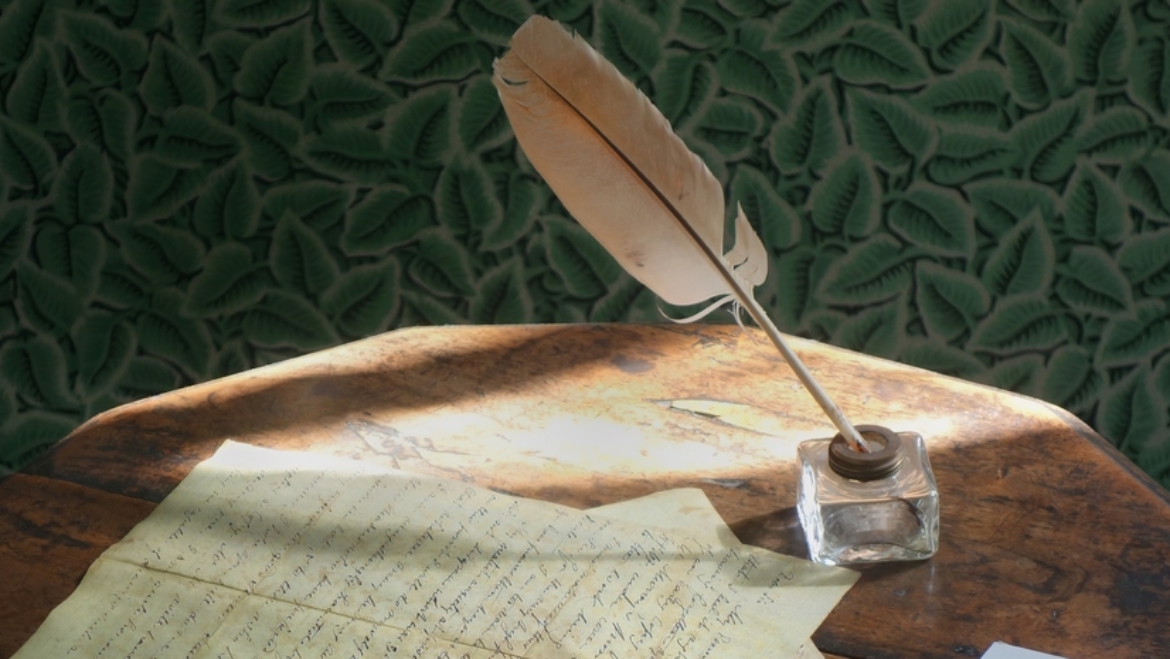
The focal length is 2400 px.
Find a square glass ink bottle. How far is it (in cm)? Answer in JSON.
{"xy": [866, 499], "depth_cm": 85.4}
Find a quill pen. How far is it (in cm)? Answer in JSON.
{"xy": [633, 182], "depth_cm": 93.0}
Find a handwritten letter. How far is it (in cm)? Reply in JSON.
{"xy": [401, 639], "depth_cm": 82.4}
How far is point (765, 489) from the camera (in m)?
0.917
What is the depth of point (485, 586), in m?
0.853
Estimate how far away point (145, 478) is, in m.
0.937
